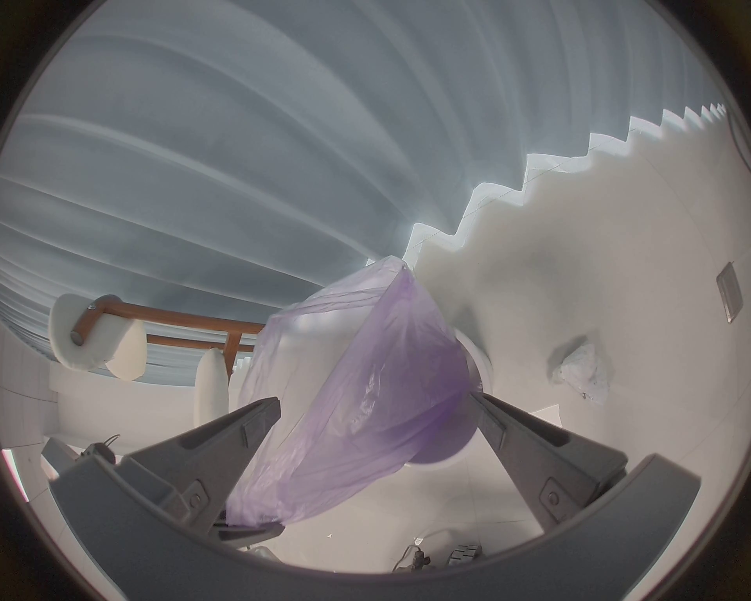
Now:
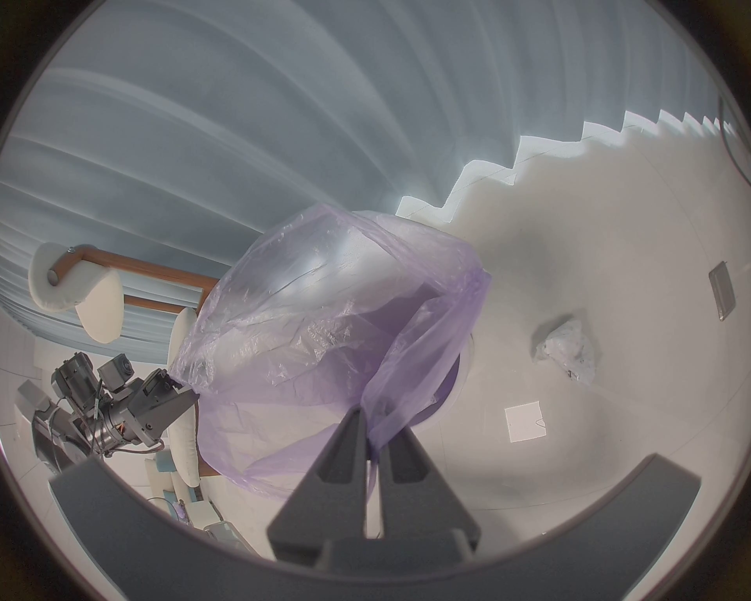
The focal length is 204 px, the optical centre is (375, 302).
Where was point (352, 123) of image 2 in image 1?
[361, 160]
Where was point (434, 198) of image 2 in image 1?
[445, 225]
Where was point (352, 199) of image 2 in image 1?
[366, 234]
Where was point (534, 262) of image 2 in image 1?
[548, 285]
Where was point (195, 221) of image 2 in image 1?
[212, 260]
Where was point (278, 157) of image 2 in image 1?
[292, 204]
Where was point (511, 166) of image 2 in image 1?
[520, 186]
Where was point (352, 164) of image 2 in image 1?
[364, 200]
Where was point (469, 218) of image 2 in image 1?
[482, 243]
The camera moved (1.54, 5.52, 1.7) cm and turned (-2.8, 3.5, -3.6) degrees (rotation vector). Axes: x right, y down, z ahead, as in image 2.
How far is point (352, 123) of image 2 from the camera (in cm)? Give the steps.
Same point in image 1: (361, 160)
Lens distortion: too large to triangulate
Depth by eye ~ 33.4 cm
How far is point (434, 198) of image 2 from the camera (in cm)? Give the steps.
Same point in image 1: (445, 225)
Lens distortion: too large to triangulate
Depth by eye ~ 48.2 cm
